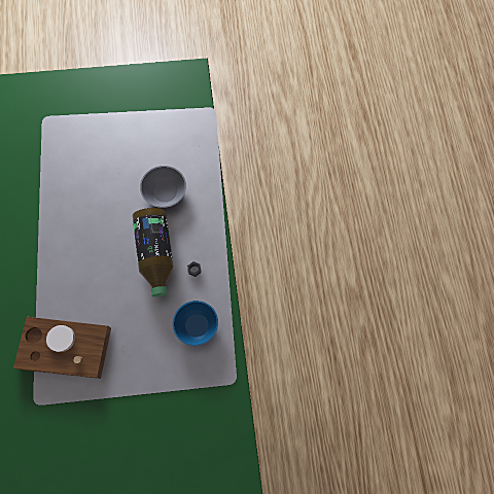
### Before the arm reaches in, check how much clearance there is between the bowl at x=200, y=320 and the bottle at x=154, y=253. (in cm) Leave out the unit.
3.8

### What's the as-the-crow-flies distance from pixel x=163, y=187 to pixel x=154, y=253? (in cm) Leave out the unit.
17.9

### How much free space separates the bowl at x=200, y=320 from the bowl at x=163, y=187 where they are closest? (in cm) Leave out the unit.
20.7

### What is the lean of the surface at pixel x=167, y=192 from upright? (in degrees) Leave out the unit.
90

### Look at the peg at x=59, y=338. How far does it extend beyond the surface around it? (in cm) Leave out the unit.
1.1

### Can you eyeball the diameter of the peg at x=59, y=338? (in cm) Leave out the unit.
4.9

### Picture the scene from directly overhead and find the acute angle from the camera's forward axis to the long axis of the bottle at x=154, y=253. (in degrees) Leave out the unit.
10

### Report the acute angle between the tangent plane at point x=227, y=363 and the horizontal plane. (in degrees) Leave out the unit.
0

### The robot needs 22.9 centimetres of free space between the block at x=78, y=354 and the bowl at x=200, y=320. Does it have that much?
nope

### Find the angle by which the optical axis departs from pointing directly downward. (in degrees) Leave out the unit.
18

